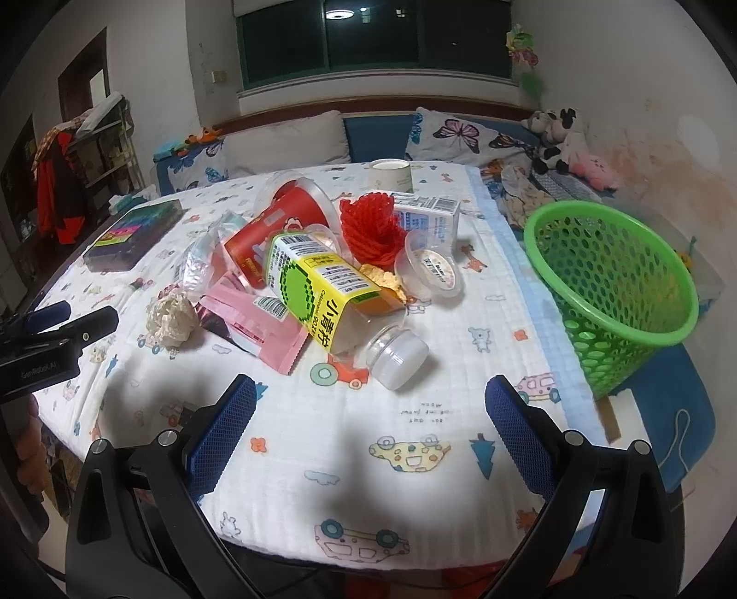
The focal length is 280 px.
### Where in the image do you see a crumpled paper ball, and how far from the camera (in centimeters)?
[172, 318], 20.7 cm

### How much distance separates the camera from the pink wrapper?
Roughly 22.4 cm

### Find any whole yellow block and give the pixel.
I'd need a view that shows the whole yellow block, and this one doesn't.

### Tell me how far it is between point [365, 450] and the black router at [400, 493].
I can't spot any black router.

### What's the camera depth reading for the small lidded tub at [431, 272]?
Roughly 25.9 cm

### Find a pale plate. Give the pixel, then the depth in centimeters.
I'd need a view that shows the pale plate, and this one doesn't.

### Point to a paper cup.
[392, 175]

